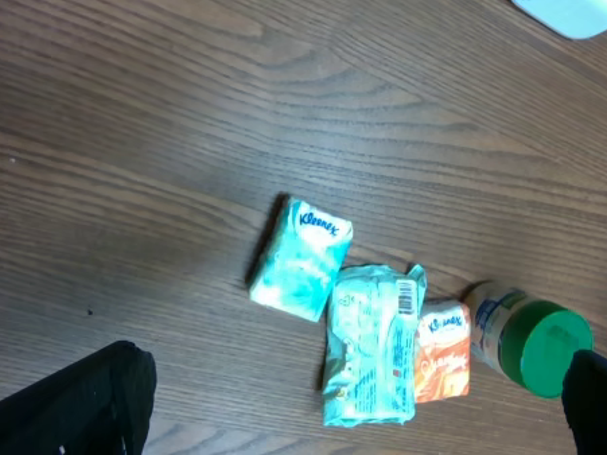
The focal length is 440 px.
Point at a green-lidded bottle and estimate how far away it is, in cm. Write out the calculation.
Pixel: (530, 334)
Edges: (499, 370), (543, 301)
Apparent size = √((543 - 499)² + (370 - 301)²) = 82 px
Physical size ≈ 6.0 cm
Distance from the camera = focal length · physical size / apparent size = 440 · 6.0 / 82 = 32.2 cm
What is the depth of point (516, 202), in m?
0.385
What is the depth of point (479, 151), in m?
0.367
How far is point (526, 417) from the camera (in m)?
0.418
